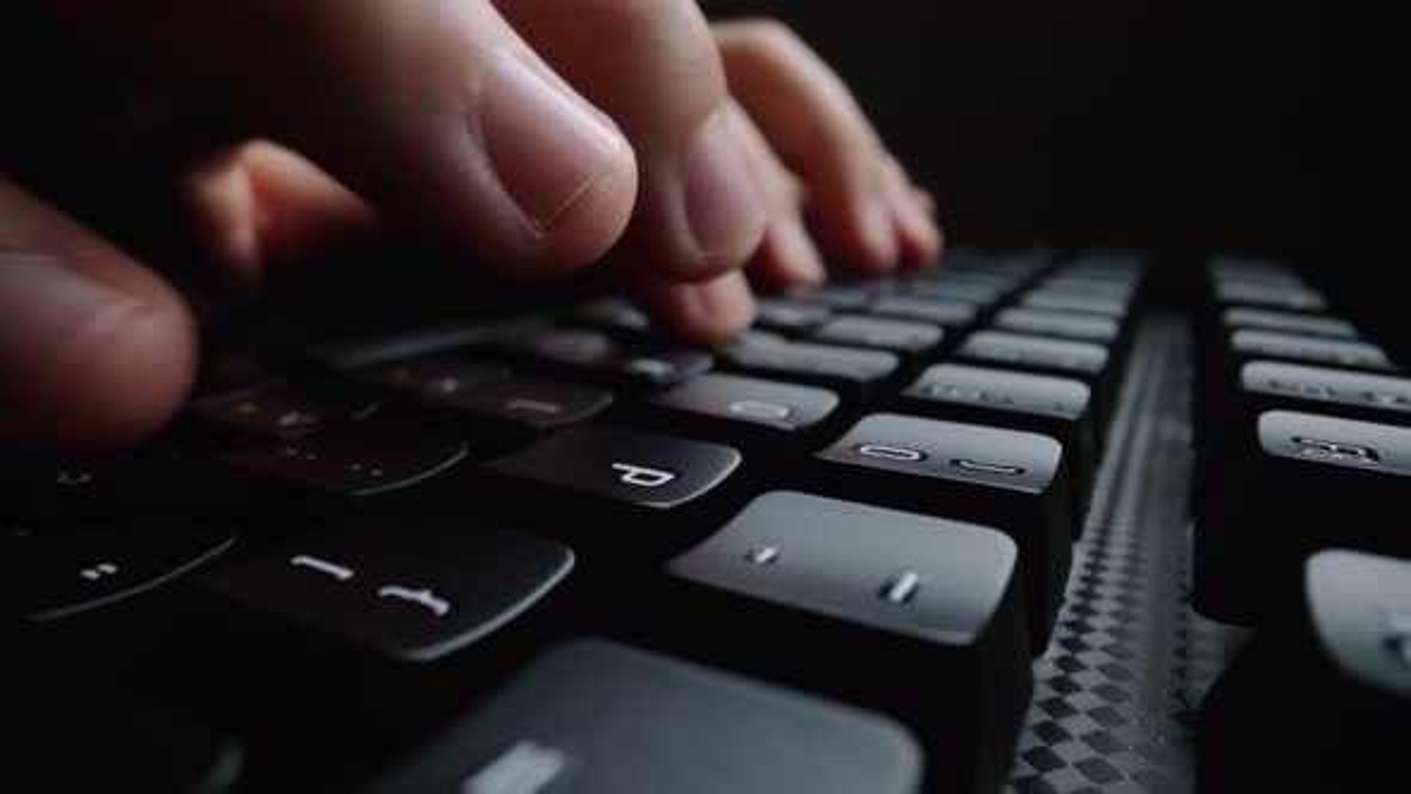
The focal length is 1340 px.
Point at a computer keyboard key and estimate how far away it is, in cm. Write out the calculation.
Pixel: (400, 584)
Opposite edges: (209, 584), (567, 575)
Span in the image = √((567 − 209)² + (584 − 575)²) = 358 px
Physical span ≈ 1.5 cm
Distance = focal length × physical span / span in the image = 1340 × 1.5 / 358 = 5.6 cm
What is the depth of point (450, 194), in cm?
7.0
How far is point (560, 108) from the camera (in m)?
0.070
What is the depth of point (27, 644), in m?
0.053
